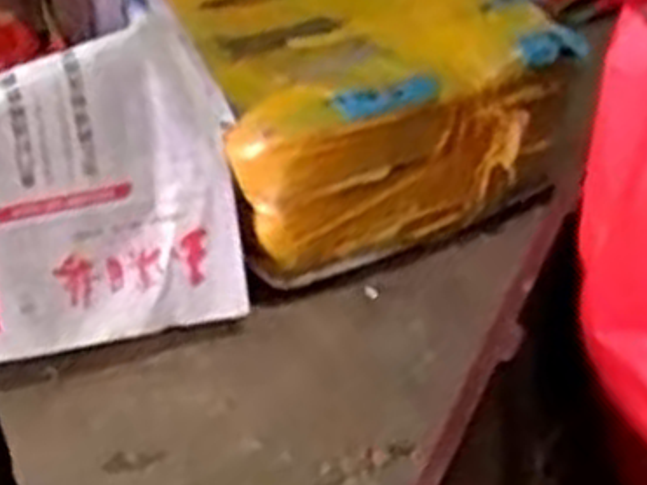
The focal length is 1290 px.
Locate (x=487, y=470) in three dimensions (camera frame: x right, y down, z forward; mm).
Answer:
(107, 148, 837)

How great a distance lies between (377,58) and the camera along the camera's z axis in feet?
3.467

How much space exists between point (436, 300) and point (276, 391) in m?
0.184

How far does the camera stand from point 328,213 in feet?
3.386

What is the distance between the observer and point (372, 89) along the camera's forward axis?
1018mm

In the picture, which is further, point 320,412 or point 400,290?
point 400,290

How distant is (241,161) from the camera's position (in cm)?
100.7

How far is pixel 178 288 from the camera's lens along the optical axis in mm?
1007

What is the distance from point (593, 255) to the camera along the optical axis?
80.1cm

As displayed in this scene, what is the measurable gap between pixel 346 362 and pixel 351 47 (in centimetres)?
27.4

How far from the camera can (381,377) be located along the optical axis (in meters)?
0.958

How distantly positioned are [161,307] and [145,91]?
0.548ft

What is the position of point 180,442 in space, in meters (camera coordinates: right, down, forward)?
(-0.106, 0.148, 0.943)

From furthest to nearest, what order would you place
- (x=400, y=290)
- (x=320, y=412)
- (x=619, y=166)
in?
(x=400, y=290) → (x=320, y=412) → (x=619, y=166)

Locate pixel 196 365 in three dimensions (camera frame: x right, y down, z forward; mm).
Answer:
(-100, 97, 1005)

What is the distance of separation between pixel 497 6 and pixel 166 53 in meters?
0.295

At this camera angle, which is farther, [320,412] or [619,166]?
[320,412]

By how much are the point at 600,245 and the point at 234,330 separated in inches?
13.32

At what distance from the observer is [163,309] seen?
1004 millimetres

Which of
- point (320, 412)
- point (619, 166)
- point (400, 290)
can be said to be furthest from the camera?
point (400, 290)

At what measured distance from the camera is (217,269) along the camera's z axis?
1.015 m

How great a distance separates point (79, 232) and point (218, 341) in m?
0.140
